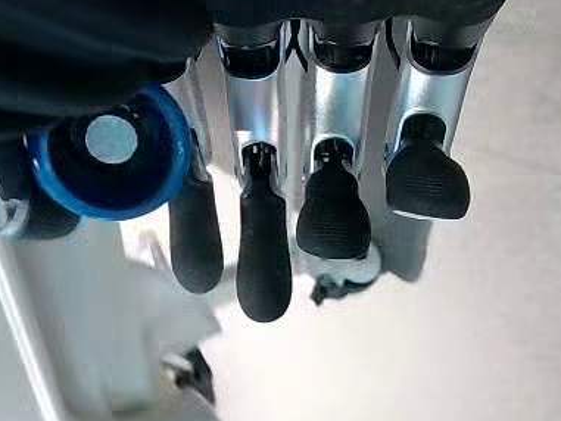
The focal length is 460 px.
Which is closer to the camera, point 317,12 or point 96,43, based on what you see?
point 96,43

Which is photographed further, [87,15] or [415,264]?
[415,264]

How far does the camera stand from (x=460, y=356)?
2.022ft

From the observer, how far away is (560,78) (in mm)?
505

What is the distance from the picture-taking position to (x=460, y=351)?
61.5 cm

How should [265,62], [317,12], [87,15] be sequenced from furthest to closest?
1. [265,62]
2. [317,12]
3. [87,15]

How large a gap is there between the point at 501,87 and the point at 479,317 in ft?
0.912

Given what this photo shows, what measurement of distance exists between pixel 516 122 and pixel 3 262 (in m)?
0.532

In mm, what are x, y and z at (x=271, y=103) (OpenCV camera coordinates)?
(-3, -30, 140)

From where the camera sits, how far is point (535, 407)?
55.2 cm

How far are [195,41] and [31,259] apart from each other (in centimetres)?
20.2

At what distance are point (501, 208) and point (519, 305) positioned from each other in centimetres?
12.1

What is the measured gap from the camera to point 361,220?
5.16 inches

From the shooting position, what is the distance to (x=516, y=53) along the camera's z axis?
20.94 inches

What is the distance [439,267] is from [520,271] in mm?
100

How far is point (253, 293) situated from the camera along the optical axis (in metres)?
0.116

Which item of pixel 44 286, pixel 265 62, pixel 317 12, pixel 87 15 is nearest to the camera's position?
pixel 87 15

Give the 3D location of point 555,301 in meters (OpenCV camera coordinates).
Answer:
(0.319, 0.105, 0.533)

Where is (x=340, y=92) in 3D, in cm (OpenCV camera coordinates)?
(1.7, -3.3, 13.8)

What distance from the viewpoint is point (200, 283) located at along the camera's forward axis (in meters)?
0.123

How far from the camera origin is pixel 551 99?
1.693 feet

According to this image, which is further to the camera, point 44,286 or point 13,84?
point 44,286

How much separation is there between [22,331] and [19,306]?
0.049 feet
